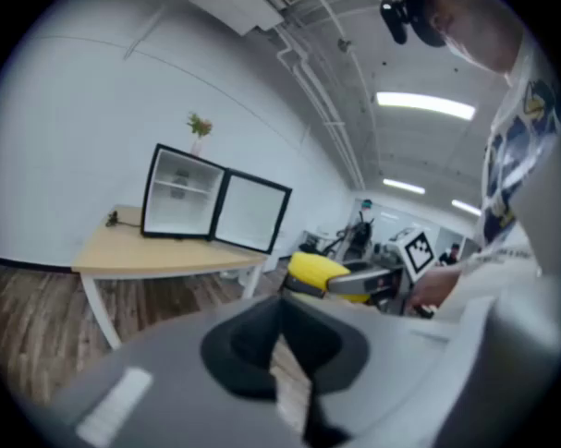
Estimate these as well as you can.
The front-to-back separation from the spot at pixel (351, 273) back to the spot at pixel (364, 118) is 2.3 metres.
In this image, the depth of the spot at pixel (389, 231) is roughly 3.7 metres.
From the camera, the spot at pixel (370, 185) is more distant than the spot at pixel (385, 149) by 1.4 metres.
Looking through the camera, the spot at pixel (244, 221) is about 0.8 metres away.
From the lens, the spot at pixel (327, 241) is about 3.1 metres away.
